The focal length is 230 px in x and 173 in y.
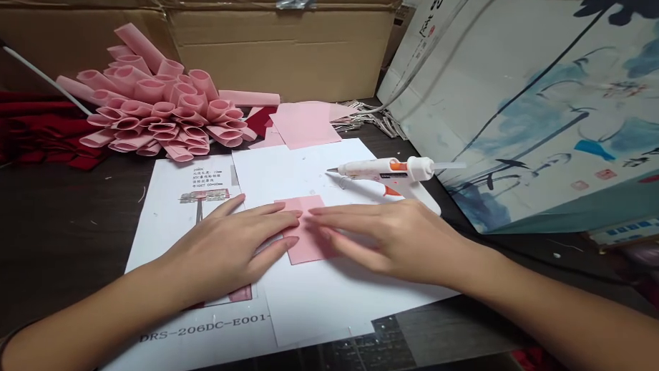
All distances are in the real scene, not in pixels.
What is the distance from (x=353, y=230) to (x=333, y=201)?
0.346 feet

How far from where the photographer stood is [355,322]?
0.201 meters

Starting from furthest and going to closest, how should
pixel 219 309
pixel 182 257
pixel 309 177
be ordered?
pixel 309 177 → pixel 219 309 → pixel 182 257

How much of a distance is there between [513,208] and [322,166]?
8.37 inches

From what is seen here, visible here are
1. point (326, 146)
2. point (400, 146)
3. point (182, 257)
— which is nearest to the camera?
point (182, 257)

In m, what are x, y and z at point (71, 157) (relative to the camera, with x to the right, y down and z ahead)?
(-0.354, -0.052, 0.263)

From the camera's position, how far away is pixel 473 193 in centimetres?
29.6

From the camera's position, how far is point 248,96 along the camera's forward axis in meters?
0.364

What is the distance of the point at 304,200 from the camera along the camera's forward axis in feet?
0.934

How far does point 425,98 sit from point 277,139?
0.236 metres

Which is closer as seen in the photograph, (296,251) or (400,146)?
(296,251)

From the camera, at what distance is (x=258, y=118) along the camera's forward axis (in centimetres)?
36.7

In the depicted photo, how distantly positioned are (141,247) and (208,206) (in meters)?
0.085

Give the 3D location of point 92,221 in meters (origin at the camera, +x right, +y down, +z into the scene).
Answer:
(-0.259, 0.053, 0.214)

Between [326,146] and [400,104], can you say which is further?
[400,104]

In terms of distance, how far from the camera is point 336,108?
410 mm

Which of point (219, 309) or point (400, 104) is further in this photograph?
point (400, 104)

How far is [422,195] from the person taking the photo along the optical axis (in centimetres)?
26.8

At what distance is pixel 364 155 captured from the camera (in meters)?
0.366

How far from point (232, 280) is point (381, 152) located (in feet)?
1.015

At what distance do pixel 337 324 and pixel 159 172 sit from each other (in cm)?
30.8

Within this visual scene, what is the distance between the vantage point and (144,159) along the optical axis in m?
0.285

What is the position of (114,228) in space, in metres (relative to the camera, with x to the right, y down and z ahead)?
(-0.233, 0.063, 0.216)
